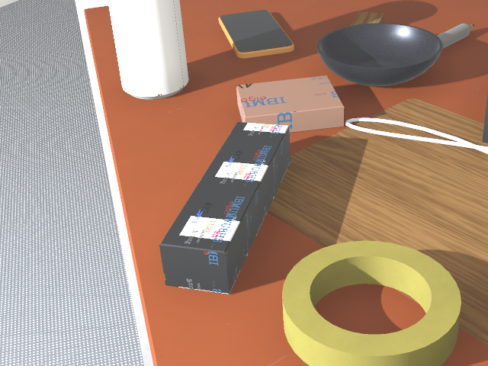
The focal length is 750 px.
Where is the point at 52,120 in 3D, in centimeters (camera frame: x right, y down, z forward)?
(-73.2, -23.8, 285.6)

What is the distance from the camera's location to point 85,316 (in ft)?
6.159

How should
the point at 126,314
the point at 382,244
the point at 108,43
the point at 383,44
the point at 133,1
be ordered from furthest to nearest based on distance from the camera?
the point at 126,314, the point at 108,43, the point at 383,44, the point at 133,1, the point at 382,244

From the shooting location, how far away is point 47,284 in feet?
6.547

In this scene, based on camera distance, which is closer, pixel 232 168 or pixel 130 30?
pixel 232 168

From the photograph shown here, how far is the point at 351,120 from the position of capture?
2.363ft

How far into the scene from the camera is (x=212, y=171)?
587 millimetres

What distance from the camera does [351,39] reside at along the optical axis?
0.849 m

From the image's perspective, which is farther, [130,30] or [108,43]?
[108,43]

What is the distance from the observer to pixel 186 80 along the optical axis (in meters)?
0.811

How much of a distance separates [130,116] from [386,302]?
374 millimetres

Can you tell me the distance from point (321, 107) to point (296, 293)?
0.896ft

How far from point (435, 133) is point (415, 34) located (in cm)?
18.7

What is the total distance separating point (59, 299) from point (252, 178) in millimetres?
1483

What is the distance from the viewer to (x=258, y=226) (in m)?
0.577

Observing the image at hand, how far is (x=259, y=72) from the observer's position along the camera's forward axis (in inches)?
33.20

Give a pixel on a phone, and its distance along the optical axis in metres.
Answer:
(255, 34), 0.923 metres

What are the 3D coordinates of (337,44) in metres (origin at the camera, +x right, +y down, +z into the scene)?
(0.105, -0.156, 0.840)
